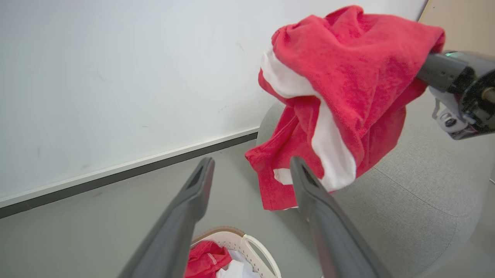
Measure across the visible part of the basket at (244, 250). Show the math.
Physical span ~ 17.1 cm
Edge pixels: (203, 233), (277, 265)
Span in pixels = sqrt((277 - 203)**2 + (265 - 233)**2) = 81 px
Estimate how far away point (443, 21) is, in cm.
114.4
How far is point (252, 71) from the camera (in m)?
0.746
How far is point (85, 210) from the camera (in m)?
0.578
